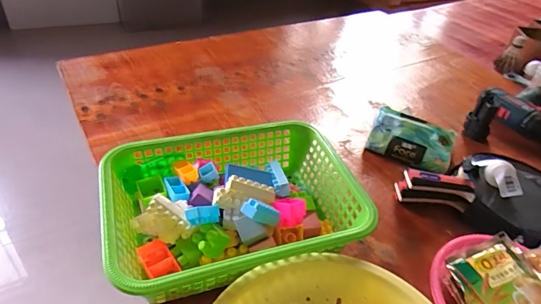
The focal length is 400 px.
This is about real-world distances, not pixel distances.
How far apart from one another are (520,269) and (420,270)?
0.11 m

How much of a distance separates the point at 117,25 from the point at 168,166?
1994mm

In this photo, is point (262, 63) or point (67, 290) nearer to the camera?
point (262, 63)

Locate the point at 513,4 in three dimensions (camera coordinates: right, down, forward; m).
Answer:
(0.864, -0.523, 1.387)

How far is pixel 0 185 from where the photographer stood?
135.8 cm

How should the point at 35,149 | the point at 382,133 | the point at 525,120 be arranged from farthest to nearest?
the point at 35,149
the point at 525,120
the point at 382,133

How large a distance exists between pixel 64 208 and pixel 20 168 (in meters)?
0.37

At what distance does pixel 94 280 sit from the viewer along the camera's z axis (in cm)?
106.1

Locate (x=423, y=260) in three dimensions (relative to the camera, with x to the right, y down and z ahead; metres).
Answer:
(0.196, 0.139, 0.507)

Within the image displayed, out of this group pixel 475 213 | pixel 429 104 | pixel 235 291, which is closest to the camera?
pixel 235 291

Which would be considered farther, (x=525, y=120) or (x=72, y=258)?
(x=72, y=258)

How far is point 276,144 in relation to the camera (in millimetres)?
592

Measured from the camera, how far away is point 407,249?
0.52 metres

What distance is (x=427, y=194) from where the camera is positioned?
22.42 inches

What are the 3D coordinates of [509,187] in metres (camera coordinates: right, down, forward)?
(0.332, 0.049, 0.548)

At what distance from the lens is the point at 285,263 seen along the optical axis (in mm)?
421

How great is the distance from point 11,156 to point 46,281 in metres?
0.61

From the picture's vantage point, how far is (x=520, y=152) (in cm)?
71.9

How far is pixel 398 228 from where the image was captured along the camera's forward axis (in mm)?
559

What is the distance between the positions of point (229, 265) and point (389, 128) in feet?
1.25

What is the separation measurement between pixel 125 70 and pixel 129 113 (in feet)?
0.51

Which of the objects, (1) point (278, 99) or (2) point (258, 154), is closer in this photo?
(2) point (258, 154)

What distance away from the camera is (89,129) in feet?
2.15
